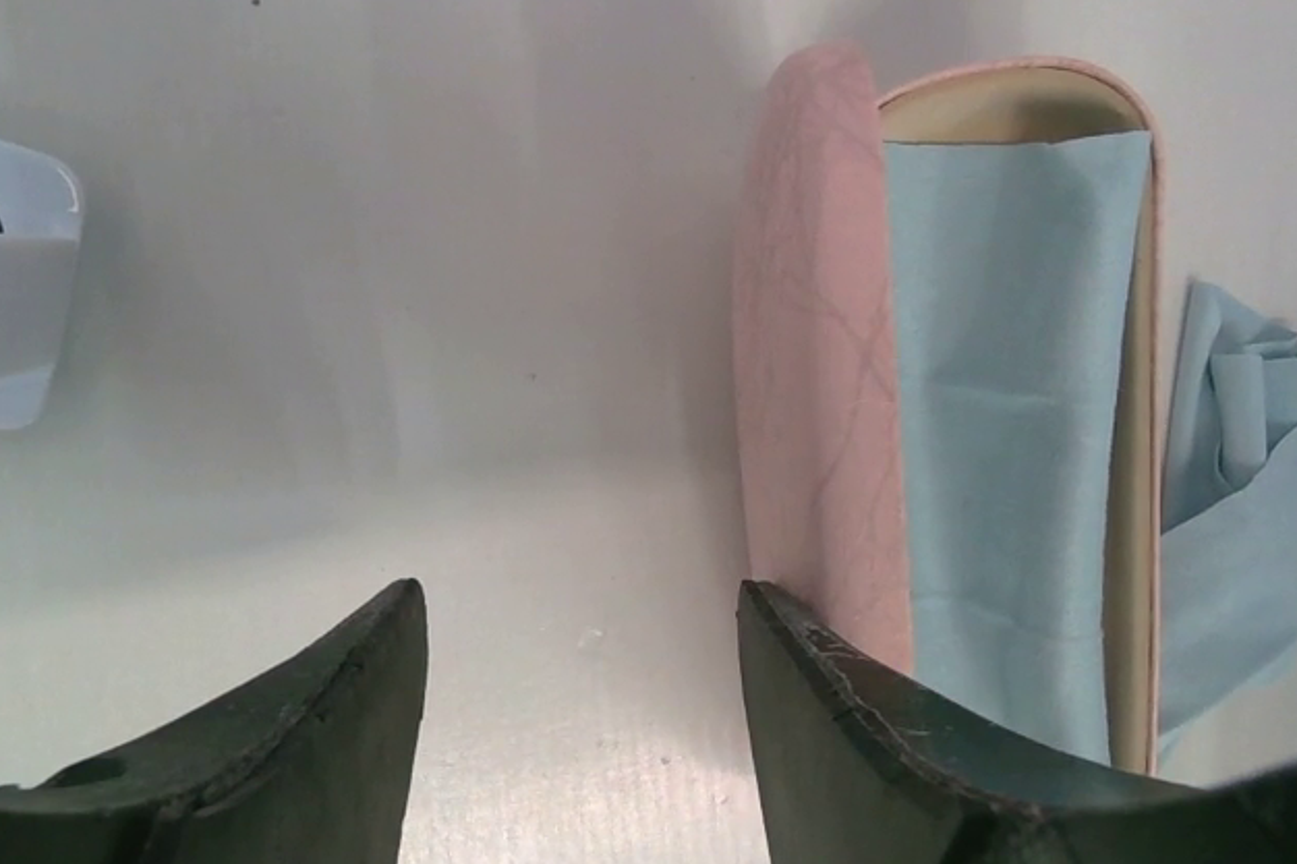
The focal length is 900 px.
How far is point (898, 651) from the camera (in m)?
0.129
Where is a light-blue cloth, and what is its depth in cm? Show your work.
Pixel: (1254, 388)
Edge pixels: (1215, 703), (1268, 319)
Size in pixels = √((1268 - 1215)² + (703 - 319)²) = 388 px
Actual size ≈ 9.6 cm
Distance from the camera = focal length · actual size / size in pixels = 900 · 9.6 / 388 = 22.3 cm
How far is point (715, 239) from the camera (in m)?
0.178
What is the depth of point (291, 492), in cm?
16.4
